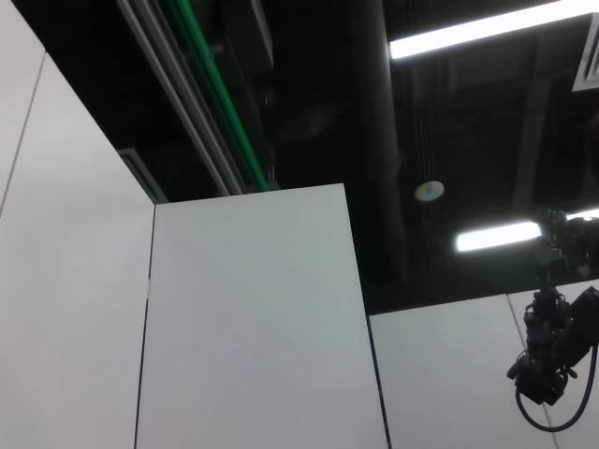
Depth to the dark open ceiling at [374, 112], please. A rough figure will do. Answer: 267 cm
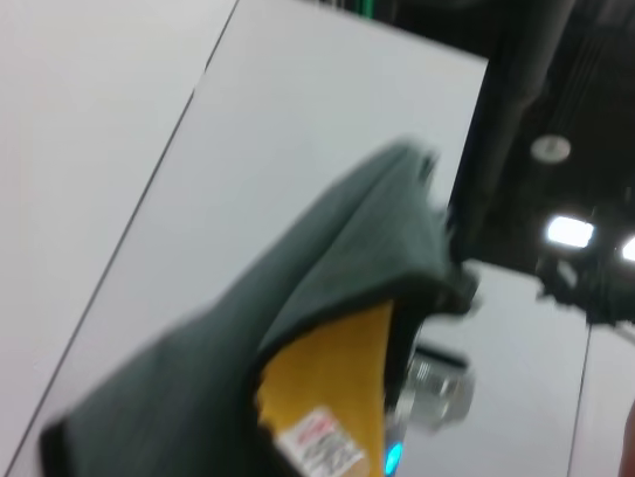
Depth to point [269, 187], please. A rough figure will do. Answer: 93 cm
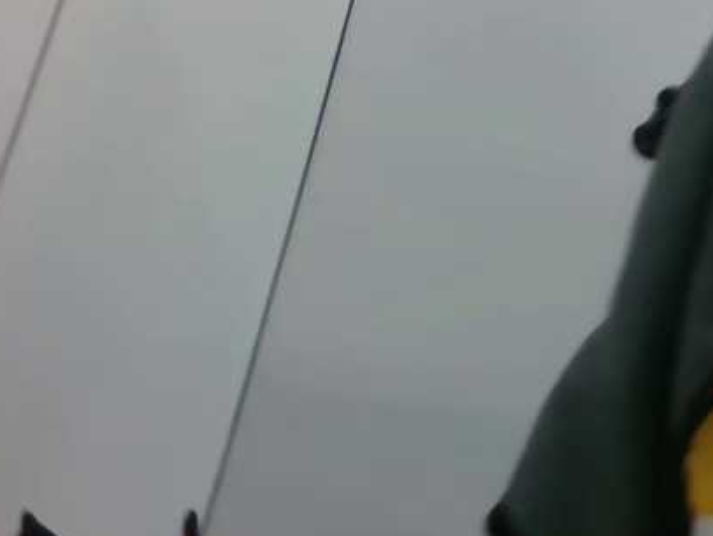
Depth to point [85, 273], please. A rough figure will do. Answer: 71 cm
